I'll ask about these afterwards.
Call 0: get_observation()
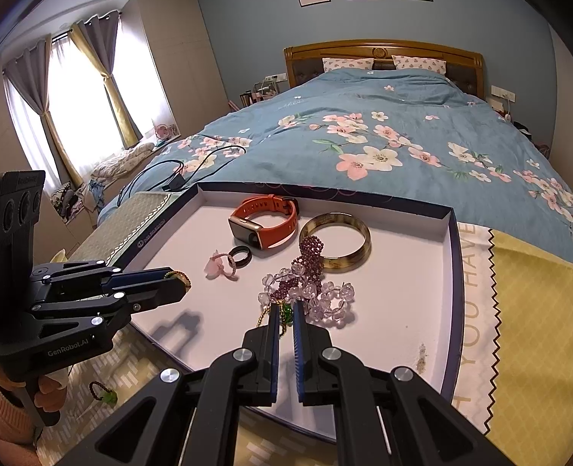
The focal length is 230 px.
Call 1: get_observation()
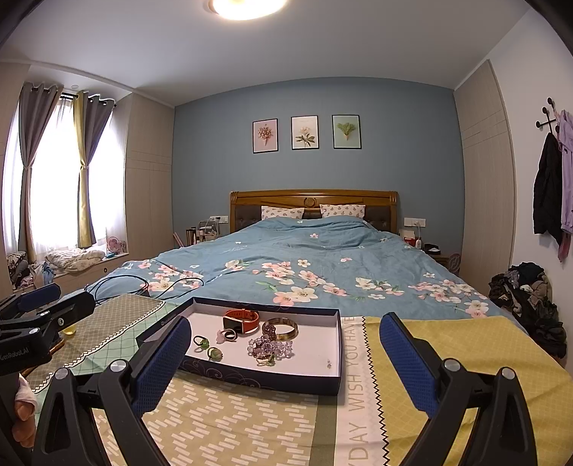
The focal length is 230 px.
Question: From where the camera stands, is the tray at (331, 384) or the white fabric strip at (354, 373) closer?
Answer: That would be the tray.

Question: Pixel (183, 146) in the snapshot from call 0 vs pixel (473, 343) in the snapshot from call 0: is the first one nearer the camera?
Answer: no

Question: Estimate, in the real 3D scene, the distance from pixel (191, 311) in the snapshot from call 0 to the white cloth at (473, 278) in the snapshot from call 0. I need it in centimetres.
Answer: roughly 23.8 centimetres

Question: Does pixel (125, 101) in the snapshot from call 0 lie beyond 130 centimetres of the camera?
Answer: yes

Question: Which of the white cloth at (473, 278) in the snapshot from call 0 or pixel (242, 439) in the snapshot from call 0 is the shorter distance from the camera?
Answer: Pixel (242, 439) in the snapshot from call 0 is nearer the lens.

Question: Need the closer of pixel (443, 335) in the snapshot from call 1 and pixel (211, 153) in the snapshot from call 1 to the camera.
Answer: Pixel (443, 335) in the snapshot from call 1, I think.

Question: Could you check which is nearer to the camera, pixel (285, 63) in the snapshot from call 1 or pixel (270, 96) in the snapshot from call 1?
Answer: Pixel (285, 63) in the snapshot from call 1 is nearer.

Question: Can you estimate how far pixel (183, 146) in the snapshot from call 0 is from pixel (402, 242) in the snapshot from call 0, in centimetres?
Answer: I get 103.6 centimetres.

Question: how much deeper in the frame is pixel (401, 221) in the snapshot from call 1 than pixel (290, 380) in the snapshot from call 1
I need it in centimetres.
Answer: The gap is 204.8 centimetres.

